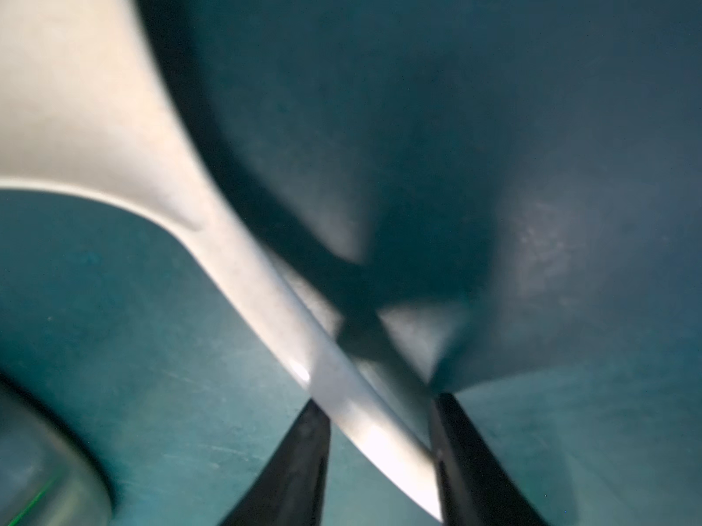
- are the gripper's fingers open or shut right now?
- they're open, with a gap between the two dark fingertips.
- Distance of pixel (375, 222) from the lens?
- 75 mm
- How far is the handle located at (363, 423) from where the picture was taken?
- 77 mm
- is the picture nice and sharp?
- not really, it's a bit soft and blurry overall.
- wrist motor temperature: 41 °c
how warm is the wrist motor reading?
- 41 °c
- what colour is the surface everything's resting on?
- it's a dark teal, blue-green colour.
